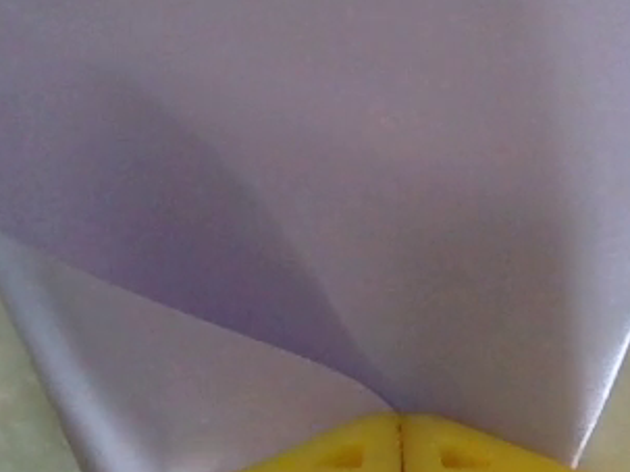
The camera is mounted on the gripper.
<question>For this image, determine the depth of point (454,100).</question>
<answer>3.3 inches</answer>
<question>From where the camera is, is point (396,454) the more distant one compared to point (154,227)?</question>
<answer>No</answer>
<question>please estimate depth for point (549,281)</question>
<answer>3.2 inches</answer>
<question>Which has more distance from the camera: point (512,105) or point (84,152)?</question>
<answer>Point (84,152)</answer>
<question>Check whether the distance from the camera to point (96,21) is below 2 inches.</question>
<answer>No</answer>
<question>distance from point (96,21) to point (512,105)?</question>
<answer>2.5 inches</answer>
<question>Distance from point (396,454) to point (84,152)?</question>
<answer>2.7 inches</answer>
